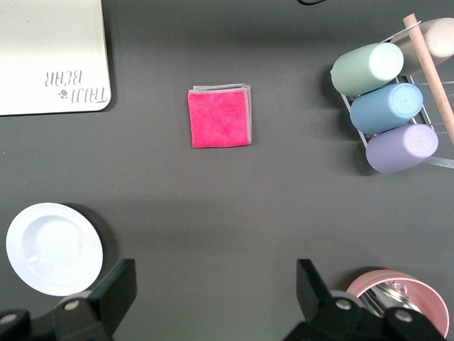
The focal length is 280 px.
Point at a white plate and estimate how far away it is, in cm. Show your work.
Position in the image: (54, 249)
Edges: (6, 249), (102, 249)
Apparent span = 102 - 6 = 96 px
True span ≈ 22.5 cm
Distance from the camera = focal length * true span / apparent span = 280 * 22.5 / 96 = 65.6 cm
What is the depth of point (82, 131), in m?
0.591
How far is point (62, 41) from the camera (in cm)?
56.2
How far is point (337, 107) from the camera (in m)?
0.552
